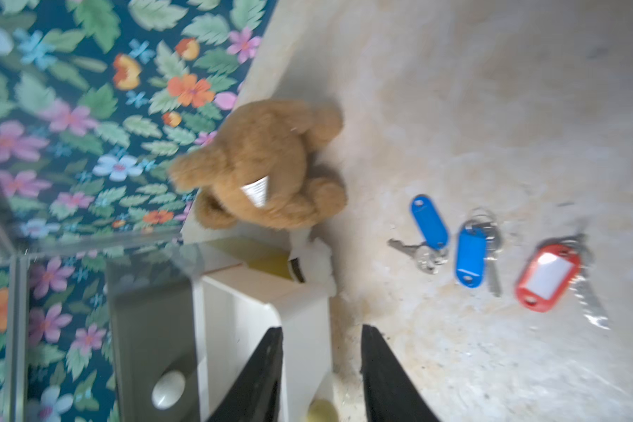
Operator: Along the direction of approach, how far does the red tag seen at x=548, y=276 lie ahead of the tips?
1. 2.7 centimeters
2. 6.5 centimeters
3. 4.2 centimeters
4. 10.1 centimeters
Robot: 2. 6.5 centimeters
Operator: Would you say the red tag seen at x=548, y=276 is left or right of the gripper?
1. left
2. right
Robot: 2. right
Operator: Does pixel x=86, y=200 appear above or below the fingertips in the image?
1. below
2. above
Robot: 2. above
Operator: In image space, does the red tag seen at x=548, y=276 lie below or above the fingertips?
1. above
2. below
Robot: 1. above
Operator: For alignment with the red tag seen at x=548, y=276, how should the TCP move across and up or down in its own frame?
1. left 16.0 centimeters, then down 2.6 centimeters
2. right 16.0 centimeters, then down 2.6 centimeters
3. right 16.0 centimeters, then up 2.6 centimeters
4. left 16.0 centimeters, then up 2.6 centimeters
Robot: 2. right 16.0 centimeters, then down 2.6 centimeters
